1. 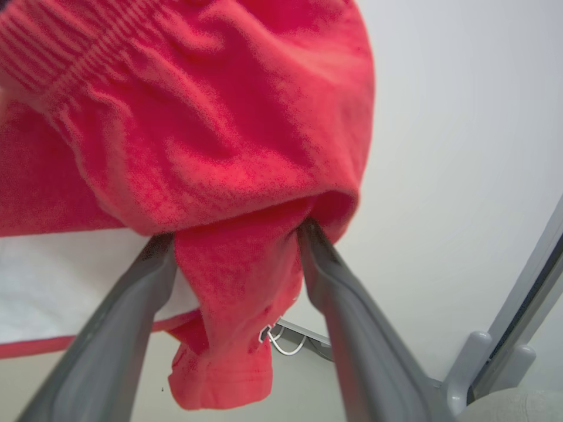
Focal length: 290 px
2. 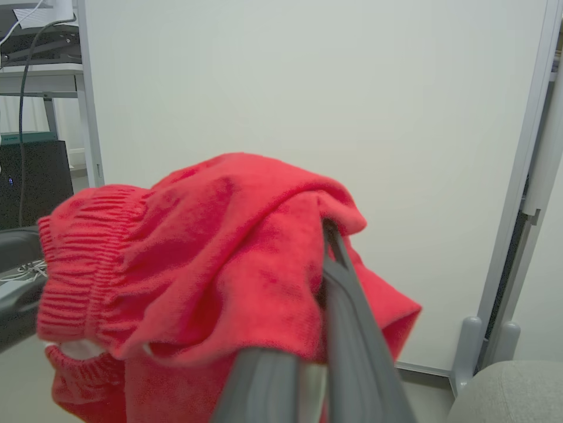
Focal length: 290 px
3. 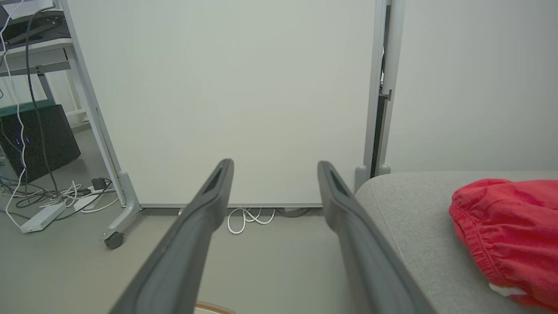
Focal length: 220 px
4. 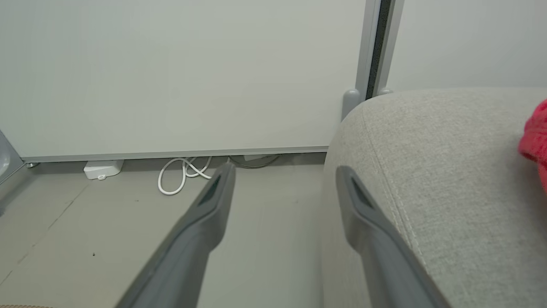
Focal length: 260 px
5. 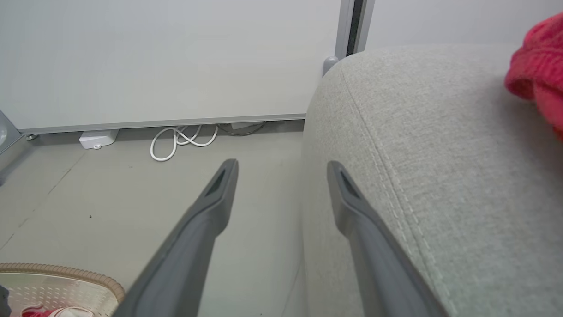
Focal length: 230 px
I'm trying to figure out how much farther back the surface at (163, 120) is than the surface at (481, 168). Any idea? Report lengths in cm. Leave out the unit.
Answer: 54.6
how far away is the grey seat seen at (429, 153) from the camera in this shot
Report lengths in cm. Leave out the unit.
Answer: 13.7
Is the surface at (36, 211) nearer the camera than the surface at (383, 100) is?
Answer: no
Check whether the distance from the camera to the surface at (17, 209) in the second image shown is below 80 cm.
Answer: no
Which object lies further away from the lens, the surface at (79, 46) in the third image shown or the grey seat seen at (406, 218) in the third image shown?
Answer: surface at (79, 46) in the third image shown
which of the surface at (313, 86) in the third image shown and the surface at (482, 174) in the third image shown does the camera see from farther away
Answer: surface at (313, 86) in the third image shown
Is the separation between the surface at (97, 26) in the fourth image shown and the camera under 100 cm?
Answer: yes
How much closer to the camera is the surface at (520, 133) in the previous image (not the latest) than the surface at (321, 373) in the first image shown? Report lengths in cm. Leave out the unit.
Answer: 54.1
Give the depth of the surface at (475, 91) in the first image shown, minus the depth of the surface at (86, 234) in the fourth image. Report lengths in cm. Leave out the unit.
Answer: -10.1
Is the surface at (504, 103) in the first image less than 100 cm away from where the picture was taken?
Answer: yes
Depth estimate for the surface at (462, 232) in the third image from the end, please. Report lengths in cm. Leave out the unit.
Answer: 25.3
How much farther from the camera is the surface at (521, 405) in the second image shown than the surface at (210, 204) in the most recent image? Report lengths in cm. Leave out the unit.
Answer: 21.7
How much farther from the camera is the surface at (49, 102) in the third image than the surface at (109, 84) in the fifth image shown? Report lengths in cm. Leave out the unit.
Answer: 110.1
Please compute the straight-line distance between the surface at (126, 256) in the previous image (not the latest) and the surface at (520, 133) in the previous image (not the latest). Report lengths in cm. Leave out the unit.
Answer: 68.6
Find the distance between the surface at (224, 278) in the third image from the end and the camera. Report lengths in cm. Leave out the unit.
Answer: 66.5
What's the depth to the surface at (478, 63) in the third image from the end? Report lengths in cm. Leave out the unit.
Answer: 59.9
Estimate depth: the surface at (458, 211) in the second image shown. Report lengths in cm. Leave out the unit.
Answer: 55.0
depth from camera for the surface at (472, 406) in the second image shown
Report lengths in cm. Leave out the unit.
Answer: 35.0
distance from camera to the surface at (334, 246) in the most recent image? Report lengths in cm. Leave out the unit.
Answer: 17.2
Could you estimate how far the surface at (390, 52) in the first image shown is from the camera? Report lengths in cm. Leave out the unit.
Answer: 52.9
